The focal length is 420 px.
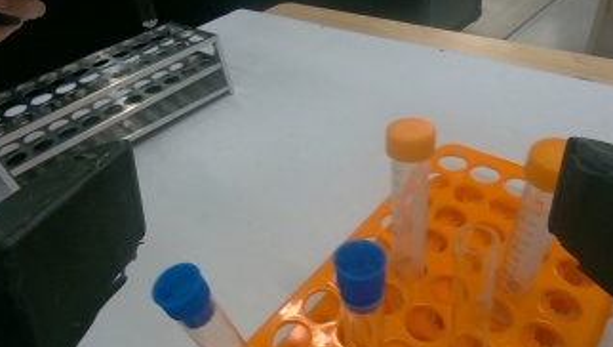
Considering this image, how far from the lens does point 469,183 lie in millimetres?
257

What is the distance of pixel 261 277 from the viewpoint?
0.945 ft

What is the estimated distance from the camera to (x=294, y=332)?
8.05 inches

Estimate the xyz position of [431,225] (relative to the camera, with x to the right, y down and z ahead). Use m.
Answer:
(0.071, 0.030, 0.236)

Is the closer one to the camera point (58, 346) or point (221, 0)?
point (58, 346)

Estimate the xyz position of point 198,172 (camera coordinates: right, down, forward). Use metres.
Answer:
(-0.099, -0.001, 0.387)

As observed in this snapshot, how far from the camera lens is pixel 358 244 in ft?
0.428

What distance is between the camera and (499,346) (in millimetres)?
181

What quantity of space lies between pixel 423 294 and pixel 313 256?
0.104m

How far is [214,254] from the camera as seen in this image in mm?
310

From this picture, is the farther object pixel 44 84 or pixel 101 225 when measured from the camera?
pixel 44 84

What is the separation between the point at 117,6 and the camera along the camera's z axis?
957 mm

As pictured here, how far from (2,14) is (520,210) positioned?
0.410 m

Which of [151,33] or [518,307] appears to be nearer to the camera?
[518,307]

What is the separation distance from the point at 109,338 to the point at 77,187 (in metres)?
0.246

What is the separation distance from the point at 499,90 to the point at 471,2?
1814 millimetres

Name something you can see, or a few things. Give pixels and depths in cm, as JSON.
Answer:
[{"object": "orange rack", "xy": [455, 328], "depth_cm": 17.1}, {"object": "metal rack", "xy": [92, 90], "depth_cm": 38.7}]

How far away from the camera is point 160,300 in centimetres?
13.2
